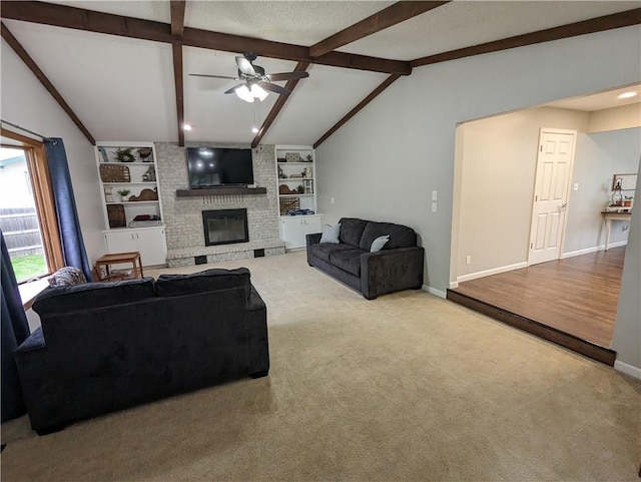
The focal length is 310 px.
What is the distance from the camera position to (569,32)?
2.55 m

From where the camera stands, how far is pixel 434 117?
3908mm

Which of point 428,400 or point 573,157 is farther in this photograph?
point 573,157

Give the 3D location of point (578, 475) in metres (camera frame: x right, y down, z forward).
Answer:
(1.32, 1.20, 1.58)

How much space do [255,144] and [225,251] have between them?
230 cm

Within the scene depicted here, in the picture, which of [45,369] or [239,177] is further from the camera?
[239,177]

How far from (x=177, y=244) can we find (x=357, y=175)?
12.7 feet

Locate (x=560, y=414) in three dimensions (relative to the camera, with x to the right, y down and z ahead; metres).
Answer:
(1.54, 1.11, 1.99)

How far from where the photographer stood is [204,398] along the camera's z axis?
7.38ft

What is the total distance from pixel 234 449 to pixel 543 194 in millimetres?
5266

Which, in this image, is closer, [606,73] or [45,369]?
[45,369]

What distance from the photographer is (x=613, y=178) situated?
5.42 m

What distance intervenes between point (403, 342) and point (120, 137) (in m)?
5.72

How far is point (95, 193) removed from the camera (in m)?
5.29

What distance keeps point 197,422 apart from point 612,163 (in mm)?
7175

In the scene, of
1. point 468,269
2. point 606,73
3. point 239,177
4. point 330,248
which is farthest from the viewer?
point 239,177

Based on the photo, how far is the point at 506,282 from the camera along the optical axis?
13.7 feet

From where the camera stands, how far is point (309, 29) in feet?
10.1

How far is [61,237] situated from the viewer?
3.46 meters

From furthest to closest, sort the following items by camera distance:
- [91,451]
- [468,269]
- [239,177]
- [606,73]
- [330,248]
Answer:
[239,177] → [330,248] → [468,269] → [606,73] → [91,451]

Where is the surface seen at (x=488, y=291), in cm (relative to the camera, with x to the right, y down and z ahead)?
(208, 62, 385)

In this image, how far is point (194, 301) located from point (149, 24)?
2.74 metres

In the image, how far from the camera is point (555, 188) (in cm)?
486
